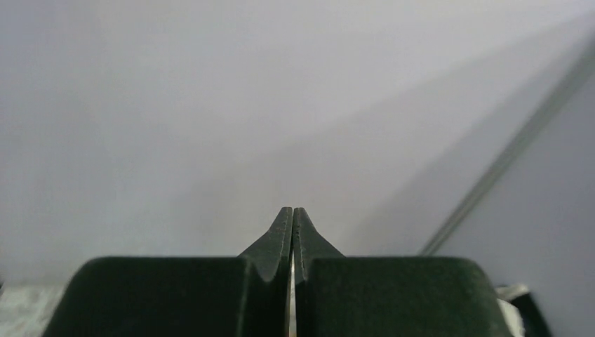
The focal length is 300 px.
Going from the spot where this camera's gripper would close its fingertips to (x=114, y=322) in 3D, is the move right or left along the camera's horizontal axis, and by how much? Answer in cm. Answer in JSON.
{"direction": "left", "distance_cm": 1.6}

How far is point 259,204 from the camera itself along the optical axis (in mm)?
713

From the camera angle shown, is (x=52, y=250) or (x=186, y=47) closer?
(x=186, y=47)

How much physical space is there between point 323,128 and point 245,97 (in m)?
0.179

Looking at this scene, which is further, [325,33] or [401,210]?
[401,210]

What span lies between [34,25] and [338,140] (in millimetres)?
523

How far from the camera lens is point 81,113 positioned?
1.551ft

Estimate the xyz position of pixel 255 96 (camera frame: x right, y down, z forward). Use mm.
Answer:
(-79, -135, 541)

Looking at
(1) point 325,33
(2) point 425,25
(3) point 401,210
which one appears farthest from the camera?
(3) point 401,210

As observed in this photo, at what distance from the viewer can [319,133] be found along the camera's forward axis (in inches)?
24.99

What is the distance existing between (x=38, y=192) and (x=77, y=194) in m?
0.057

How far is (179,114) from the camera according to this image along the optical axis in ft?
1.707

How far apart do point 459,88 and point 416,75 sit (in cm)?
13.1

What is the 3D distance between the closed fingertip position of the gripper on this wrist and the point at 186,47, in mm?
407

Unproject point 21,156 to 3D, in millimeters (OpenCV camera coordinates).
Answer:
(-454, -24, 488)

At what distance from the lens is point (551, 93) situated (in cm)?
75.3

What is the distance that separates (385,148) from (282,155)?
0.835ft

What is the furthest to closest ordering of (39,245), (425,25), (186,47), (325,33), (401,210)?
(401,210)
(39,245)
(425,25)
(325,33)
(186,47)

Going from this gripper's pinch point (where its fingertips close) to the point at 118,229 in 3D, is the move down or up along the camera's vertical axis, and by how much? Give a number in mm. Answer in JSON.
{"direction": "down", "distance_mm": 103}

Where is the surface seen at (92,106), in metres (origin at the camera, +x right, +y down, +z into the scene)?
(-0.325, -0.103, 0.471)

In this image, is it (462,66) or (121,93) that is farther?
(462,66)

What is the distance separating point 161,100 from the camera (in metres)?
0.497

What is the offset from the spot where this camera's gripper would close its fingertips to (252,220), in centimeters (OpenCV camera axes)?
(-11.1, 10.1, 59.1)

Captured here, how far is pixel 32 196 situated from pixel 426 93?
31.07 inches

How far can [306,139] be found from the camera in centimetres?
63.3

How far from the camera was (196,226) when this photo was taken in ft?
2.282

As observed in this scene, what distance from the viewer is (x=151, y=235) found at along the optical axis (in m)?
0.674
